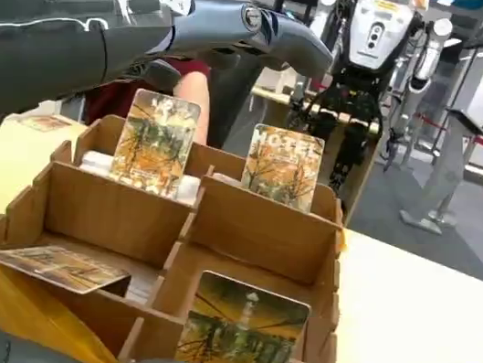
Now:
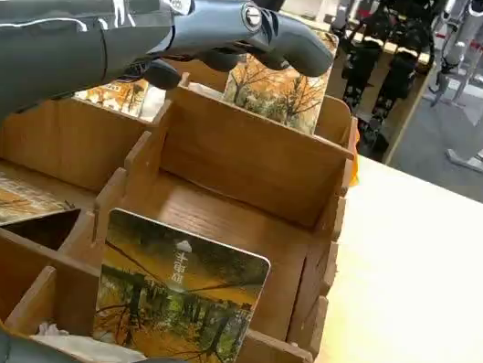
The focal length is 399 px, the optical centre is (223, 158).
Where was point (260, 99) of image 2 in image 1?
[269, 186]
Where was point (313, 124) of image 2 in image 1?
[309, 205]
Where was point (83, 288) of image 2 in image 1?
[164, 332]
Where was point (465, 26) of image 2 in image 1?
[407, 101]
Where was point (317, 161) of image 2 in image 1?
[314, 233]
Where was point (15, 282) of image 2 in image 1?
[109, 331]
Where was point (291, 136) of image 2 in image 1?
[295, 215]
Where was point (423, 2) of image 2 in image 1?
[370, 79]
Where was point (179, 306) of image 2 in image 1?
[243, 340]
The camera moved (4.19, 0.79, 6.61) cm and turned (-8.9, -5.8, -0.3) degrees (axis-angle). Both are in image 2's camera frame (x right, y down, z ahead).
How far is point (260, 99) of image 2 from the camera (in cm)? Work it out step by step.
Same point in image 1: (269, 186)
Lens distortion: small
Without the rotation = (269, 186) rotated by (8.9, 5.8, 0.3) degrees = (311, 124)
Shift in x = 311 - 260 = 51 px
Pixels from centre = 311 - 223 = 88 px
Depth = (focal length * move right - pixels from centre * move ahead) / shift = (399 * 4.19 - 88 * 6.61) / 51 = (1671.81 - 581.68) / 51 = 1090.13 / 51 = 21.4 cm
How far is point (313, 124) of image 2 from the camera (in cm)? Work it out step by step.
Same point in image 1: (309, 205)
Lens distortion: small
Without the rotation = (309, 205) rotated by (8.9, 5.8, 0.3) degrees = (352, 144)
Shift in x = 352 - 313 = 39 px
Pixels from centre = 352 - 223 = 129 px
Depth = (focal length * move right - pixels from centre * move ahead) / shift = (399 * 4.19 - 129 * 6.61) / 39 = (1671.81 - 852.69) / 39 = 819.12 / 39 = 21.0 cm
